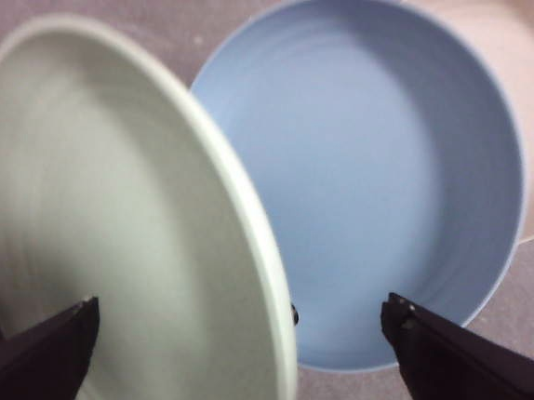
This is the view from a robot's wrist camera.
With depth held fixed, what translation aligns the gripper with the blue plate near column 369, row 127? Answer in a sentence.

Move 2.7 inches right and 1.6 inches up.

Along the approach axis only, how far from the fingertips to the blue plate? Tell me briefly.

About 4.6 inches, forward only.

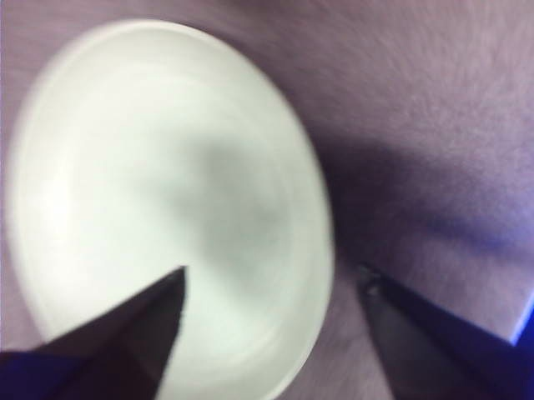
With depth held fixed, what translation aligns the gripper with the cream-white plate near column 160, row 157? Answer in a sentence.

Move 2.4 inches left and 0.9 inches up.

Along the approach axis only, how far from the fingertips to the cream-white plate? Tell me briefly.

About 3.3 inches, forward only.

